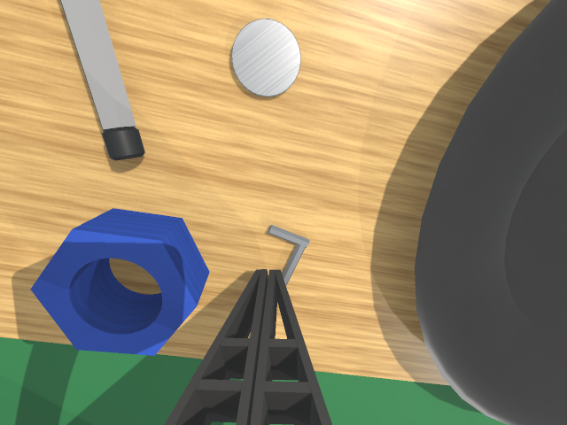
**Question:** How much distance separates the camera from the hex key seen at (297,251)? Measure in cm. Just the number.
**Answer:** 9.5

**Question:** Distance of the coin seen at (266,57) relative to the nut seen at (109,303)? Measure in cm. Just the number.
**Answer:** 9.1

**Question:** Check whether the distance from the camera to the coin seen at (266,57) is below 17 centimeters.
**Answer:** yes

